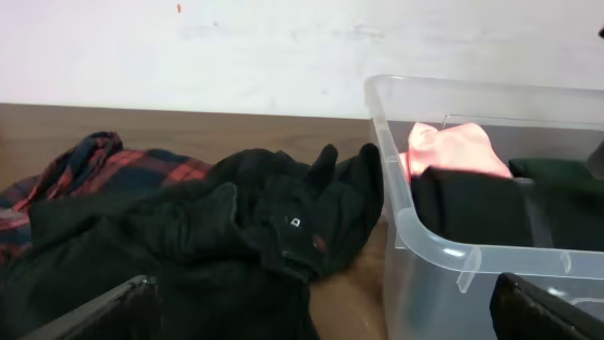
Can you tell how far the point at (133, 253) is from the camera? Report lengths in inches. 9.6 in from the camera.
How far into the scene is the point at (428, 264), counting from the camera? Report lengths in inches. Somewhere near 6.7 in.
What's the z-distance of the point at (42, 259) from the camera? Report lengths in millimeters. It's about 229 mm away.
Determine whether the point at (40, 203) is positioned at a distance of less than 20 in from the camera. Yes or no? Yes.
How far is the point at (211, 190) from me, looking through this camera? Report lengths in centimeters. It's about 32.3 cm away.
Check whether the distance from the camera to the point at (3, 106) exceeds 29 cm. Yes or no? Yes.
